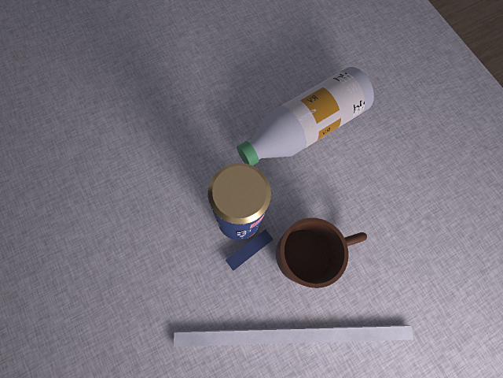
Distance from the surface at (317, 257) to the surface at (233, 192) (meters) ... 0.17 metres
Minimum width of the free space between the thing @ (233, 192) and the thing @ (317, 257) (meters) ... 0.03 metres
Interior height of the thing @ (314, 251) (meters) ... 0.05 metres
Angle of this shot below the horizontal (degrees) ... 74°
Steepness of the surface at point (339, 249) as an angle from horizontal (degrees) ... 88°
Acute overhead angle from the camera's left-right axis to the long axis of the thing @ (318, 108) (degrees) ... 33°
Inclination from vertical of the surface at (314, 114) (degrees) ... 71°
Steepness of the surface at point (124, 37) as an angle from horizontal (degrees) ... 0°
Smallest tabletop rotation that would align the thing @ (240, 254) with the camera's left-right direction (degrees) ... 38°
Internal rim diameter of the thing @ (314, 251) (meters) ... 0.06 metres
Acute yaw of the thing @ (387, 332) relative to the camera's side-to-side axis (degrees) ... 1°
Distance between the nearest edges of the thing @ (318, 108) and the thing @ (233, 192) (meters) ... 0.03 metres
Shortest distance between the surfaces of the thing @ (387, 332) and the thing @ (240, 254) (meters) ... 0.06 metres
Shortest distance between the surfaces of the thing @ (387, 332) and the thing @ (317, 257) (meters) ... 0.05 metres
